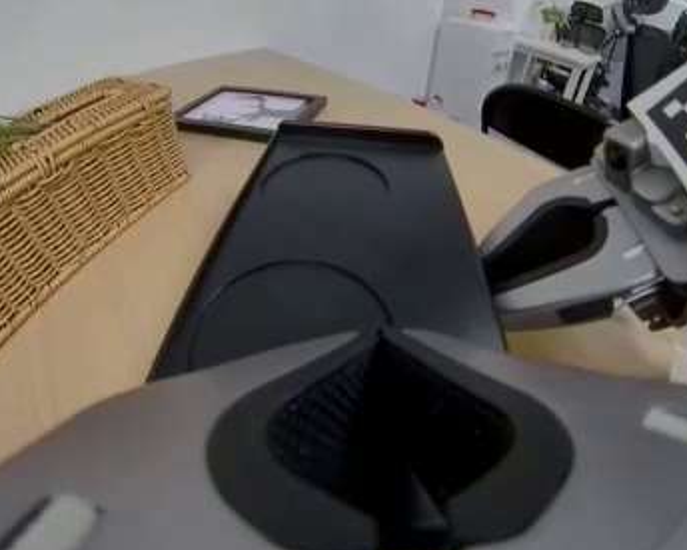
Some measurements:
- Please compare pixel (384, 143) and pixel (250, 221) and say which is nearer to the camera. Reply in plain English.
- Going with pixel (250, 221).
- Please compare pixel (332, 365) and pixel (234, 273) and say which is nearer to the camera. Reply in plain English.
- Going with pixel (332, 365).
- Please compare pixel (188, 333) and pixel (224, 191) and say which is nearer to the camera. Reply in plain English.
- Going with pixel (188, 333).
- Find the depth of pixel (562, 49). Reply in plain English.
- Approximately 49.6 inches.
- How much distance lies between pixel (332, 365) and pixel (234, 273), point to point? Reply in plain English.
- The distance is about 3.1 inches.
